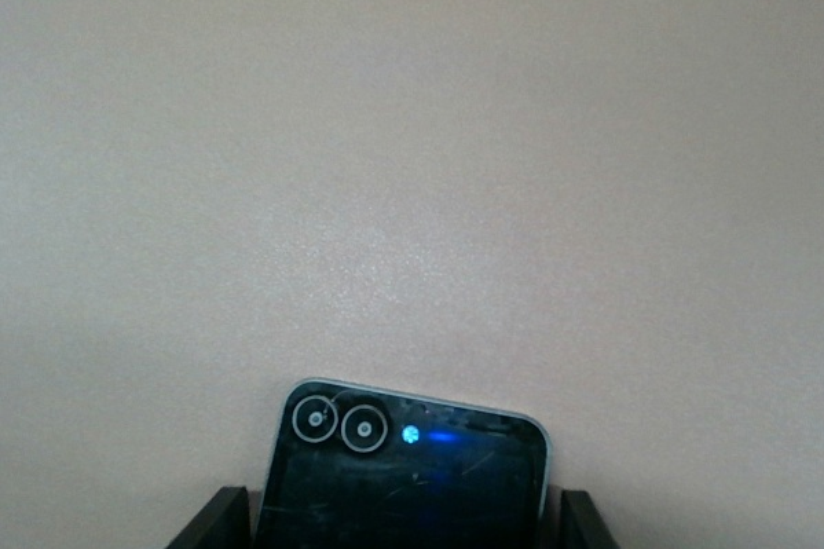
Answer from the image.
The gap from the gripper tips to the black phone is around 0.02 metres.
